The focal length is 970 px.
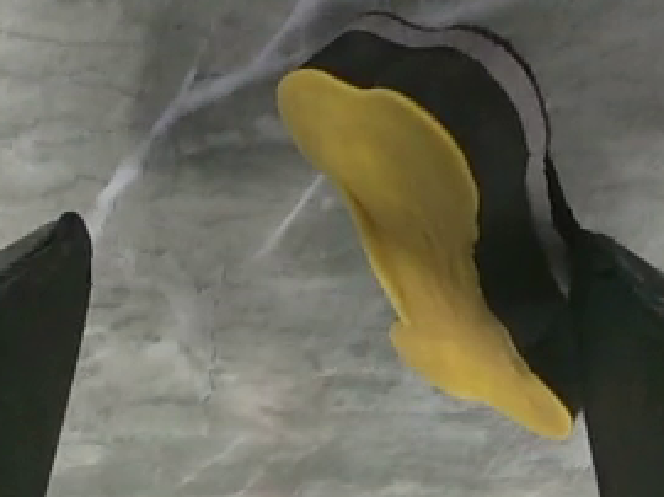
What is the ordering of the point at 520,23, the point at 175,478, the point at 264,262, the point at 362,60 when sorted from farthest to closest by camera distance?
the point at 175,478 > the point at 264,262 > the point at 520,23 > the point at 362,60

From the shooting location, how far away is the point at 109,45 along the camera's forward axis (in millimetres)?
152

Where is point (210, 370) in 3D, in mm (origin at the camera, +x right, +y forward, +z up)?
(-25, 208, -25)

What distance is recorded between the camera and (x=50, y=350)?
0.446 feet

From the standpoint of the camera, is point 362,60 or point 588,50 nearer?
point 362,60

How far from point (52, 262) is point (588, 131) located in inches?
3.64

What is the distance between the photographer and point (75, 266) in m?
0.147

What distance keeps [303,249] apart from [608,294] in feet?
0.240

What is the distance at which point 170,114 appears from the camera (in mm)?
162

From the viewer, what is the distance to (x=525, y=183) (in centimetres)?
13.0

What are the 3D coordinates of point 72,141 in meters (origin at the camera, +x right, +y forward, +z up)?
(-0.044, 0.165, 0.019)

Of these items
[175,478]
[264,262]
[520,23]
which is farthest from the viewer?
[175,478]

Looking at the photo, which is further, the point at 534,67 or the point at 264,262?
the point at 264,262

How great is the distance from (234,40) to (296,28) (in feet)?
0.033

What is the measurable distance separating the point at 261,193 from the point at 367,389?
6.1 centimetres

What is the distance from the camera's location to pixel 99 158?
168mm

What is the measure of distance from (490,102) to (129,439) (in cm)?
13.6

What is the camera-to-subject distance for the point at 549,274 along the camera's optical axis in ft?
0.461

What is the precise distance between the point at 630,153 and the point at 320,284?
0.064m

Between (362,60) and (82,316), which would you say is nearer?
(362,60)

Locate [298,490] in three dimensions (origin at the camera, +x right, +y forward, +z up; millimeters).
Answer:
(-8, 241, -58)

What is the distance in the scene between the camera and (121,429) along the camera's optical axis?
8.70 inches

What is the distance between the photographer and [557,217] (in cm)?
14.1
